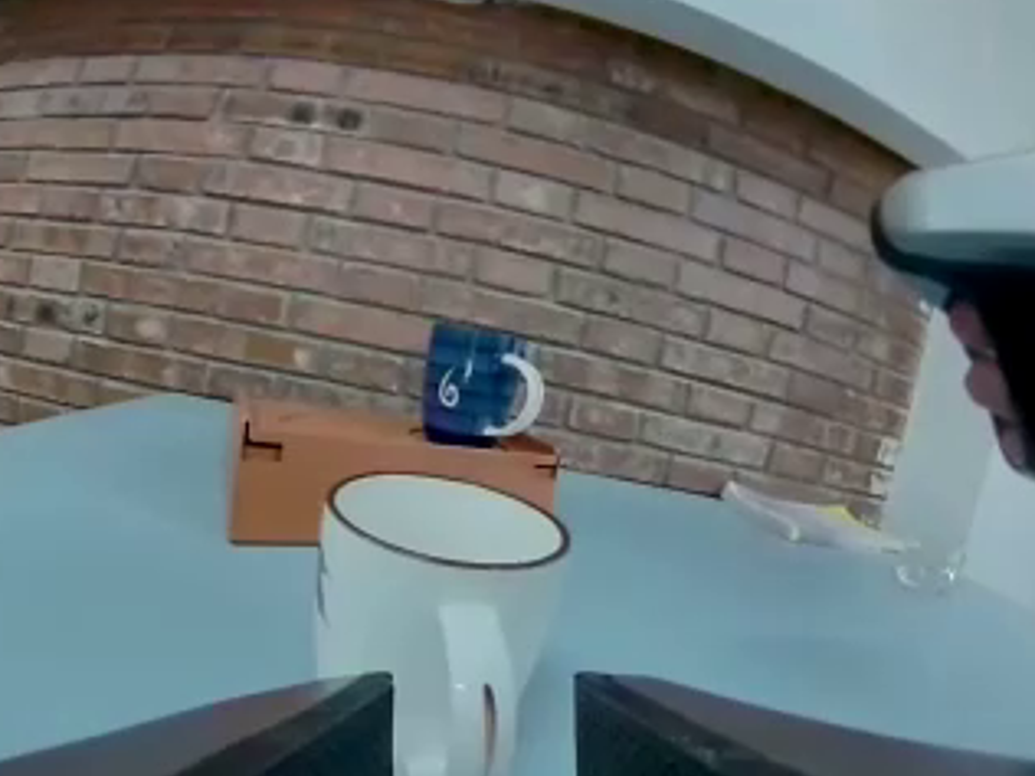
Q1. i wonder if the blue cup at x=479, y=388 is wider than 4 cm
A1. Yes

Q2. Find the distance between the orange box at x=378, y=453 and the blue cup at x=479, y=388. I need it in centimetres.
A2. 8.9

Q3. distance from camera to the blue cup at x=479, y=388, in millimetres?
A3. 354

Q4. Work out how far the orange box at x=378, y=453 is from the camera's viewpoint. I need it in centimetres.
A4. 31.5

